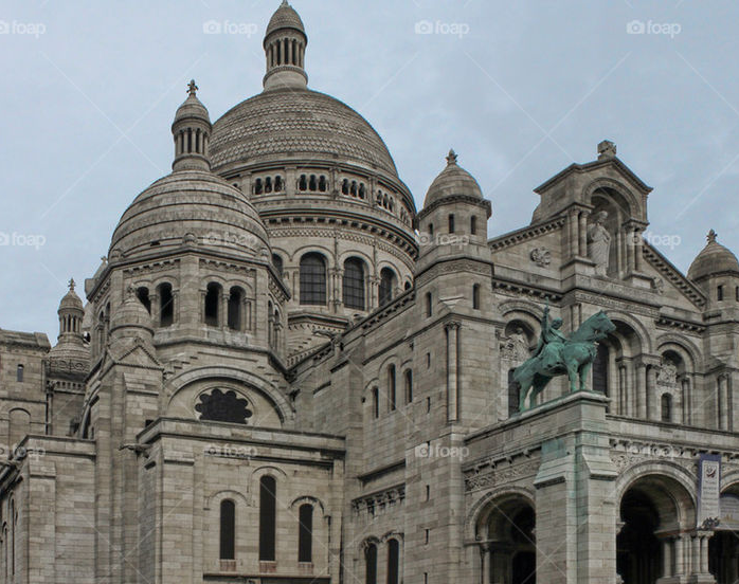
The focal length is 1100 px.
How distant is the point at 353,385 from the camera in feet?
162

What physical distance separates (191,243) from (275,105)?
23.5 m

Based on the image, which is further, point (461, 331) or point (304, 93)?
point (304, 93)

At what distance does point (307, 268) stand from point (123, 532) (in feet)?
82.2

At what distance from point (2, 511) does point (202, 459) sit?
1417cm

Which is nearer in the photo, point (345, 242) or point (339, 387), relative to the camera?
point (339, 387)

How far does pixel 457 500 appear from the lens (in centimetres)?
4008

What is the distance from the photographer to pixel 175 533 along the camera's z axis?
44.6 meters

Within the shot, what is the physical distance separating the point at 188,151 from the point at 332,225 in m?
10.7

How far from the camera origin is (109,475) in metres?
48.6

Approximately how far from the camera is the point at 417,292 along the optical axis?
4420cm

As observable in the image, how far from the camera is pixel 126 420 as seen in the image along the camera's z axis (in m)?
49.5

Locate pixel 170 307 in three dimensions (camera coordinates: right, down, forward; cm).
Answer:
(-983, 77, 5506)

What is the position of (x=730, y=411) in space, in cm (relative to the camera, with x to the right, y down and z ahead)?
(1545, 510, 4635)

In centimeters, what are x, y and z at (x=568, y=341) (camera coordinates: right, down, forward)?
(666, 165, 3660)

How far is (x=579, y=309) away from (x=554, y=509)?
11802 mm

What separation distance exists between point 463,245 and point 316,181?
2956 centimetres

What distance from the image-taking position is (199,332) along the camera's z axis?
53.3 meters

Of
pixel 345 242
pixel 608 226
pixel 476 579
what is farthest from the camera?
pixel 345 242

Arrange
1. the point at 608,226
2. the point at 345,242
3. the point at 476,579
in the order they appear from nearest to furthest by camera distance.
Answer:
the point at 476,579
the point at 608,226
the point at 345,242

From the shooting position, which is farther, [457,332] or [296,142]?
[296,142]

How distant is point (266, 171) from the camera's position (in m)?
71.2

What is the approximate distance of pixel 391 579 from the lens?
44.4m
